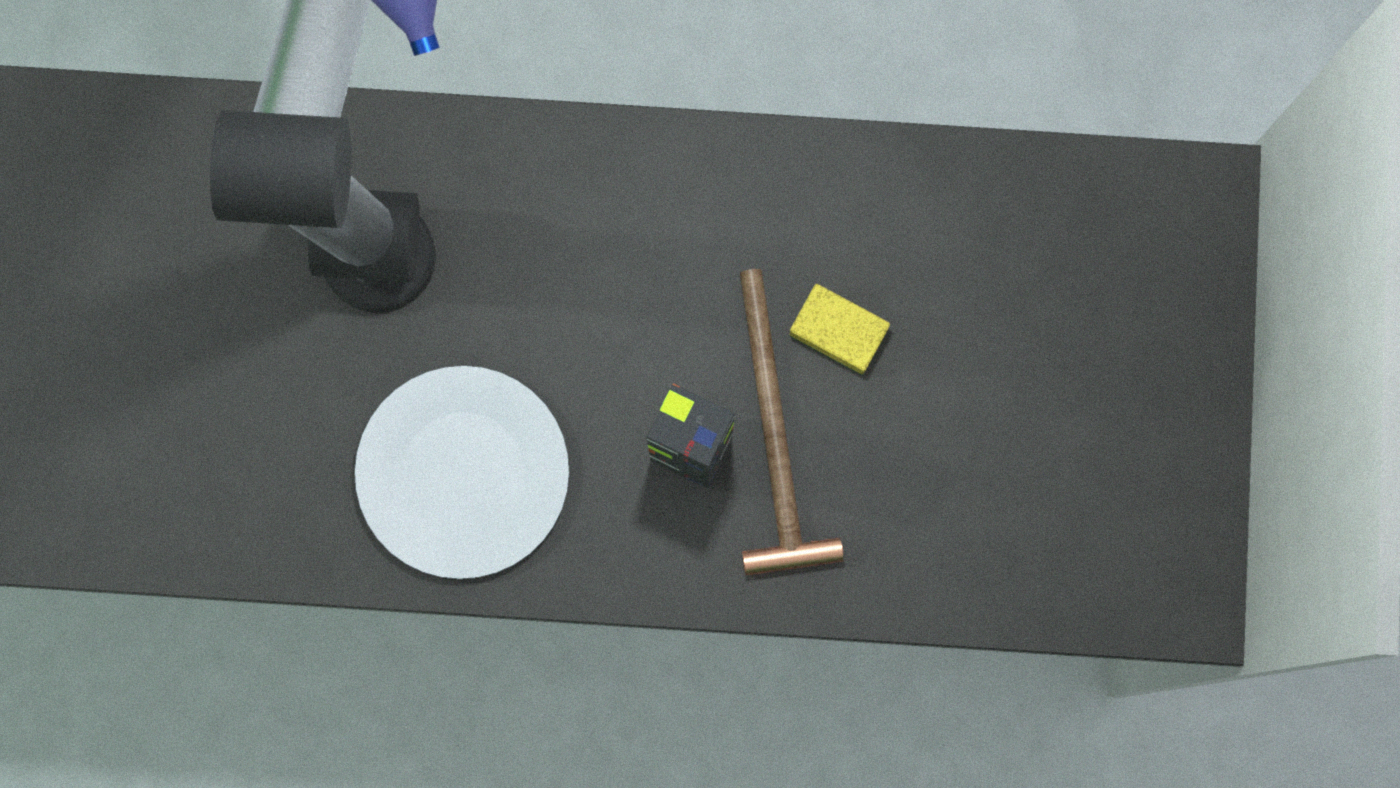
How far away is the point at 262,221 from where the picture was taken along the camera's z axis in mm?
2208

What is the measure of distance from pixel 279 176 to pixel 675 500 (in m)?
0.80

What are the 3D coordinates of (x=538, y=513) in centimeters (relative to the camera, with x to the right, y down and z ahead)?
(-18.1, 13.4, 281.4)

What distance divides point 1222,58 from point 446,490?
5.384 ft

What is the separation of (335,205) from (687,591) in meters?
0.80

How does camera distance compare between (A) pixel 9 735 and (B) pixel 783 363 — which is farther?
(A) pixel 9 735

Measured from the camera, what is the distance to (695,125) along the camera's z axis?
289.3cm

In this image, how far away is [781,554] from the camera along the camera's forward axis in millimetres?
2794

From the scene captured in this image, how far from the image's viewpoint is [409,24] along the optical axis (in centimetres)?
271.7

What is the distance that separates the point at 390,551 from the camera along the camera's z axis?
2803mm

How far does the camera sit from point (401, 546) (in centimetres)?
280.6

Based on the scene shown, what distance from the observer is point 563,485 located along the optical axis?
2.81m

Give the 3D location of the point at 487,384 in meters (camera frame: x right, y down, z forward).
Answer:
(-0.240, -0.011, 2.834)

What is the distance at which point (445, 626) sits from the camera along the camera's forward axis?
12.302 feet

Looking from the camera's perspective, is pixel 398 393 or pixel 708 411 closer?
pixel 708 411

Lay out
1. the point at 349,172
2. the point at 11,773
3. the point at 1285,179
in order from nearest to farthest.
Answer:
1. the point at 349,172
2. the point at 1285,179
3. the point at 11,773

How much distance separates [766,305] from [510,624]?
1.07 m

